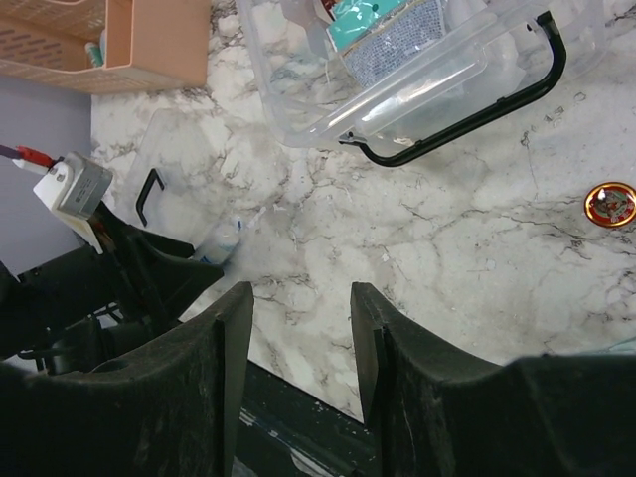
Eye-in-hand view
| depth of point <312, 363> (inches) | 14.9 |
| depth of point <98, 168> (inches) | 11.6 |
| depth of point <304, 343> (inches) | 15.1 |
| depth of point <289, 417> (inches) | 15.9 |
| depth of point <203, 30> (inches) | 17.5 |
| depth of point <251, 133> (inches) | 16.2 |
